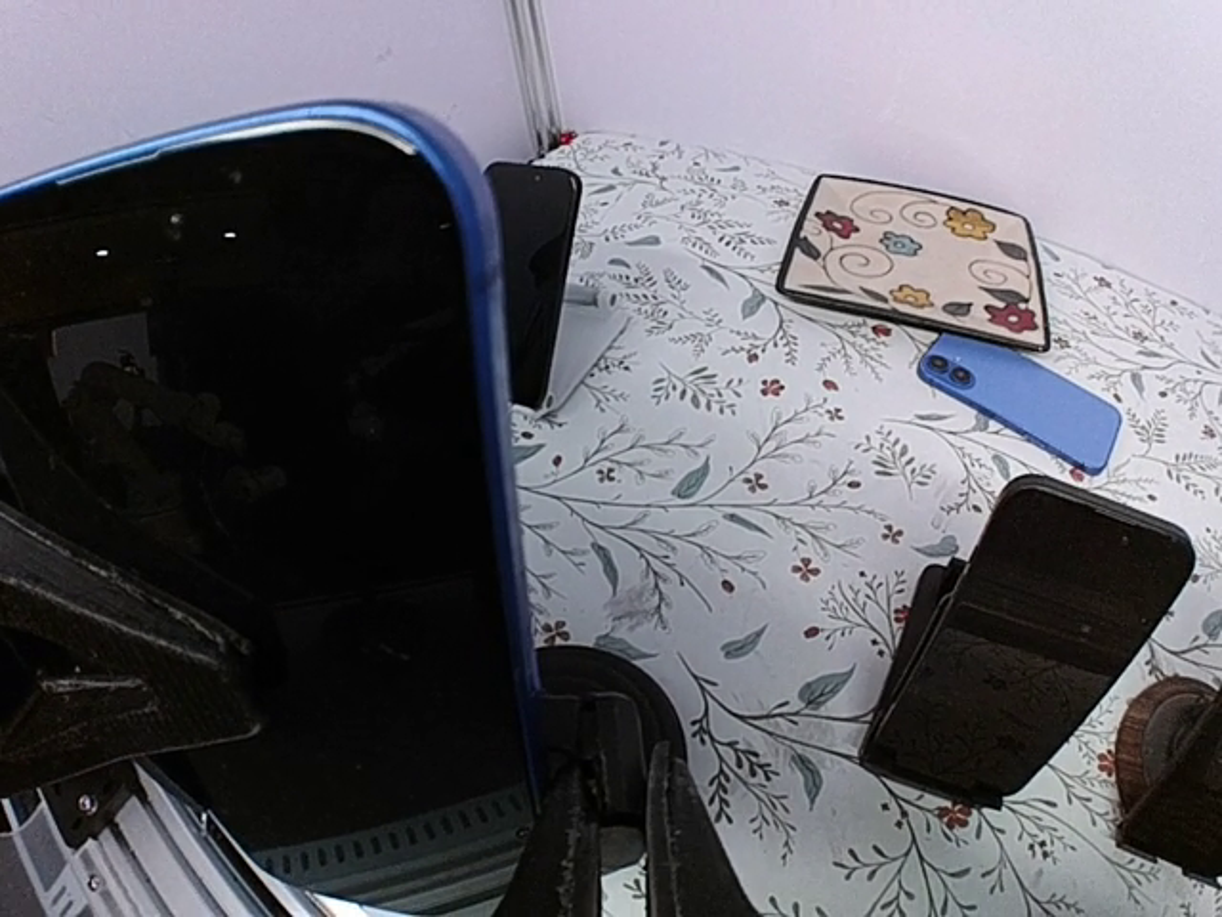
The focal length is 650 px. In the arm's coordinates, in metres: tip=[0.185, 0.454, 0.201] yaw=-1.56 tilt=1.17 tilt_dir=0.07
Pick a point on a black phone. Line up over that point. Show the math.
Black phone: at (256, 400)
Going straight down, the gripper lands at: (622, 787)
Gap right in the image ≈ -0.024 m
Gap up in the image ≈ 0.017 m
Image right, in the arm's axes = (cos(yaw), sin(yaw)) = (cos(-1.56), sin(-1.56)) = (0.011, -1.000)
Image up, in the arm's axes = (-sin(yaw), cos(yaw)) = (1.000, 0.011)
Move = gap right · image right + gap up · image up = -0.024 · (0.011, -1.000) + 0.017 · (1.000, 0.011) = (0.017, 0.024) m
New position = tip + move = (0.185, 0.454) + (0.017, 0.024) = (0.202, 0.478) m
Length of the move = √(0.017² + 0.024²) = 0.029 m
Lined up to begin with (within 0.02 m)? 0.029 ≥ 0.02, so no
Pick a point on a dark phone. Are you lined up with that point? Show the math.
Dark phone: at (1072, 577)
Going straight down, the gripper lands at: (622, 787)
Gap right in the image ≈ 0.133 m
Gap up in the image ≈ 0.057 m
Image right, in the arm's axes = (cos(yaw), sin(yaw)) = (cos(-1.56), sin(-1.56)) = (0.011, -1.000)
Image up, in the arm's axes = (-sin(yaw), cos(yaw)) = (1.000, 0.011)
Move = gap right · image right + gap up · image up = 0.133 · (0.011, -1.000) + 0.057 · (1.000, 0.011) = (0.058, -0.132) m
New position = tip + move = (0.185, 0.454) + (0.058, -0.132) = (0.243, 0.322) m
Length of the move = √(0.058² + (-0.132)²) = 0.144 m
Lined up (within 0.02 m)? 0.144 ≥ 0.02, so no
